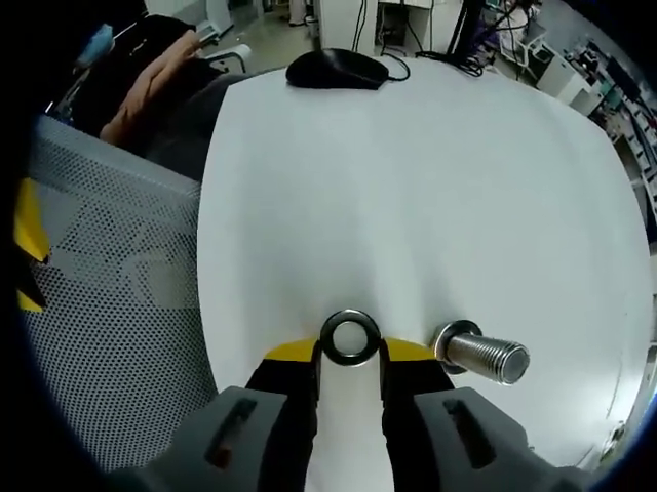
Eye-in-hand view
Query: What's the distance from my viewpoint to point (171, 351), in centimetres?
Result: 11.8 cm
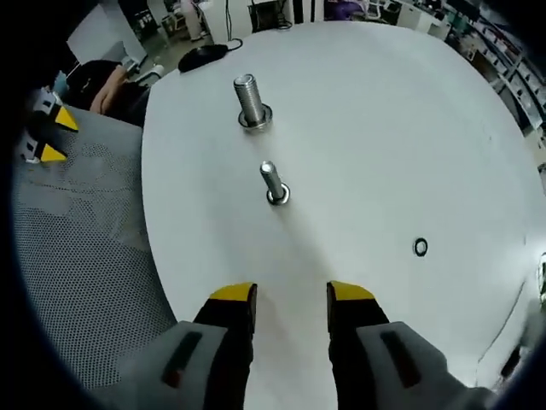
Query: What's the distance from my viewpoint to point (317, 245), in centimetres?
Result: 14.8 cm
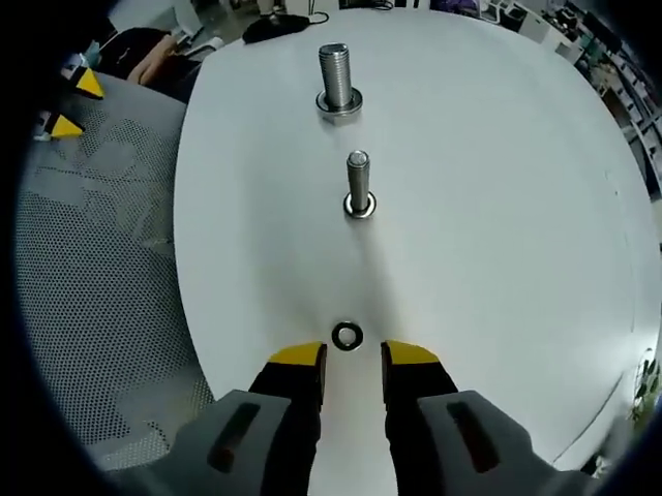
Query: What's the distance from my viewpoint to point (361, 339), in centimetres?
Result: 12.8 cm
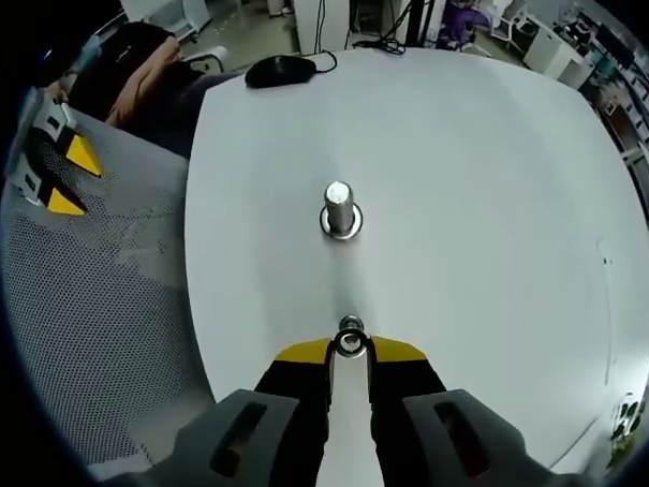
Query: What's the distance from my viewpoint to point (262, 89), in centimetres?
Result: 28.0 cm
